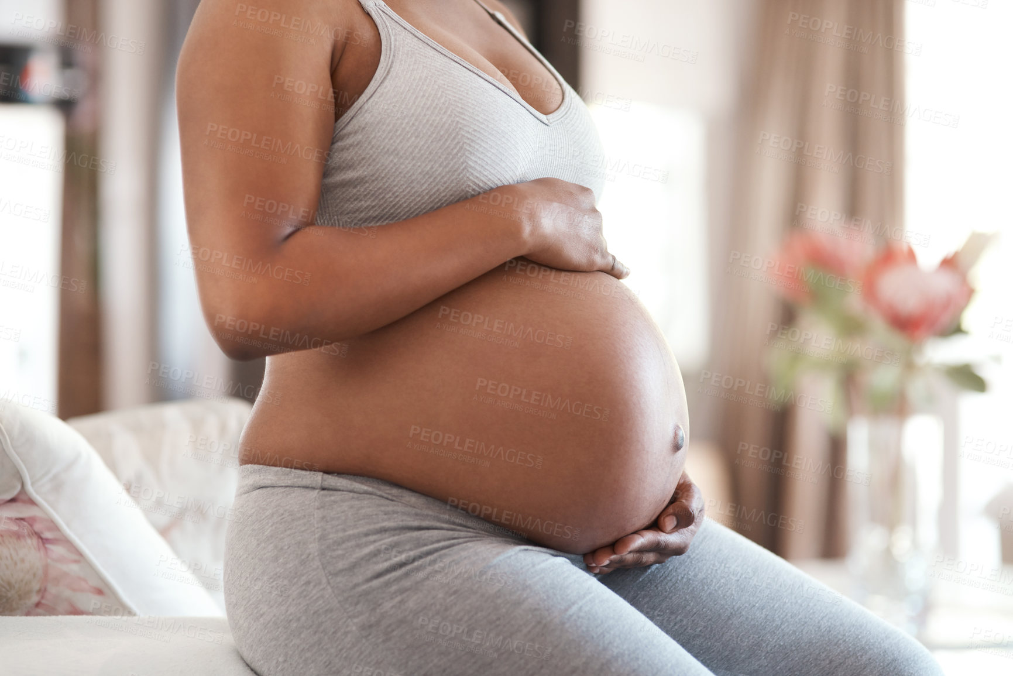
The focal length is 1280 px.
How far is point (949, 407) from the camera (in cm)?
171.9
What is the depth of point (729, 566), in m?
0.843
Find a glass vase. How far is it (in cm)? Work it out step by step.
Position in the image: (893, 514)
Edges: (893, 415), (896, 625)
Size in pixels = sqrt((896 - 893)^2 + (625 - 415)^2) = 210 px
Physical size: about 24.0 cm
Depth = focal length * physical size / size in pixels = 1280 * 24.0 / 210 = 146.3 cm
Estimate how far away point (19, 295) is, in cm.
185.1
